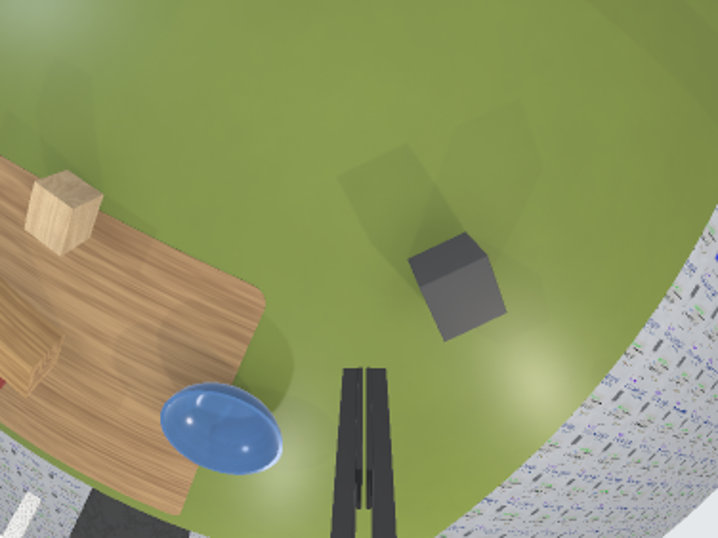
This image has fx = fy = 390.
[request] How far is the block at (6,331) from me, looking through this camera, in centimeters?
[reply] The camera is 20.4 centimeters from the block at (6,331).
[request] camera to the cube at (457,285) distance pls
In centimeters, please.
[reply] It's roughly 19.9 centimeters from the lens.
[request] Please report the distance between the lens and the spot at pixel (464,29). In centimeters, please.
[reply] Roughly 18.1 centimeters.
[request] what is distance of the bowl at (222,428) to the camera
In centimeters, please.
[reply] Maybe 28.4 centimeters.
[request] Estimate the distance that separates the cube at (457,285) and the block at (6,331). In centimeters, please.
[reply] approx 31.8 centimeters
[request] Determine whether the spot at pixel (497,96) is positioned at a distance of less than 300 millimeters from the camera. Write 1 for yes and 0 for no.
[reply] 1
